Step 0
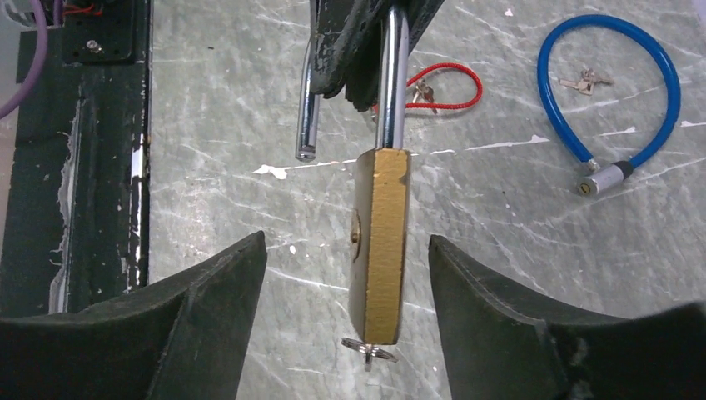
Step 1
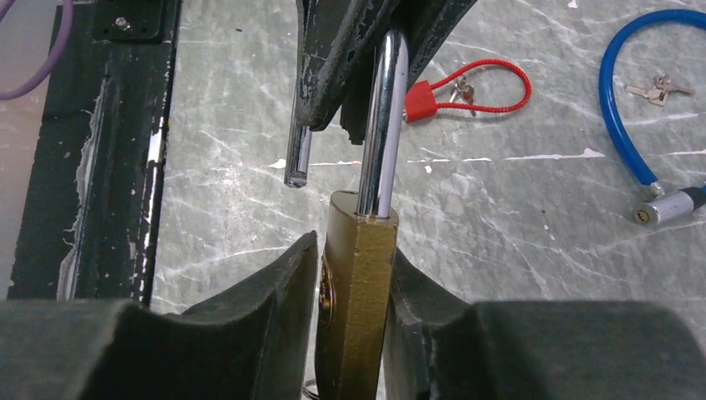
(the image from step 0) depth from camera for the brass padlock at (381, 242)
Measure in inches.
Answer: 3.6 inches
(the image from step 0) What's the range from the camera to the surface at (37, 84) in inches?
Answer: 14.7 inches
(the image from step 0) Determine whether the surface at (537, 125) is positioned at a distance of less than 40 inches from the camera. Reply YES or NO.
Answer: YES
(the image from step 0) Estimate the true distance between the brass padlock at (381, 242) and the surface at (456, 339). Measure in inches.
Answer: 1.7 inches
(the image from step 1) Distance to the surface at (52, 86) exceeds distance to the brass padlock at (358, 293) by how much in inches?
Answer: 11.3 inches
